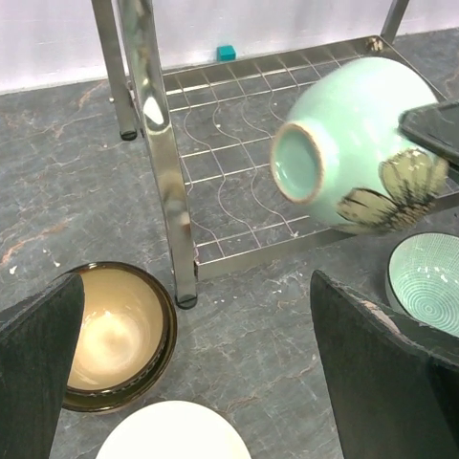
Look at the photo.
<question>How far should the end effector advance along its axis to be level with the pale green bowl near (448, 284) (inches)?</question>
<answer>5.5 in more.</answer>
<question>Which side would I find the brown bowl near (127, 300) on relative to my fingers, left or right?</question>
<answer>The brown bowl near (127, 300)? left.</answer>
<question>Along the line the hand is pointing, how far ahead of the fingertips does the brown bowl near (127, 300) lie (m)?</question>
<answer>0.107 m in the pointing direction.</answer>
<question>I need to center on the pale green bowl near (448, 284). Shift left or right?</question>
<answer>The pale green bowl near (448, 284)? right.</answer>
